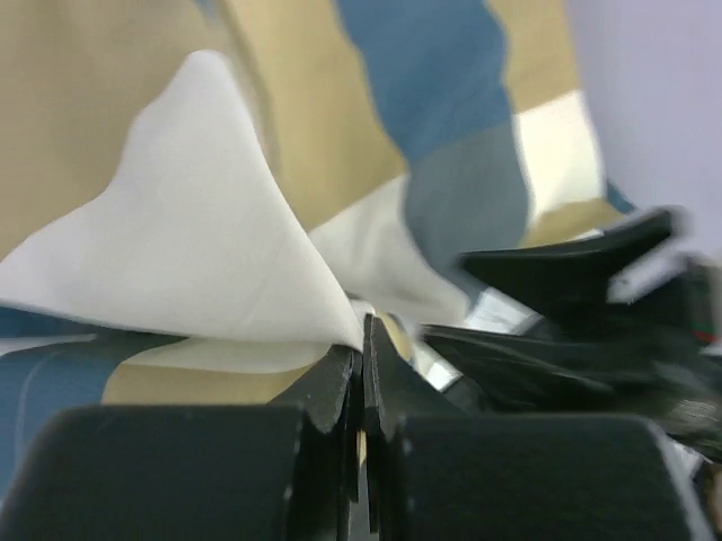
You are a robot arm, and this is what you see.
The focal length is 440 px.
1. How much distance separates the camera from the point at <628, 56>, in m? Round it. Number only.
0.61
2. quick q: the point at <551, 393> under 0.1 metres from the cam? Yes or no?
no
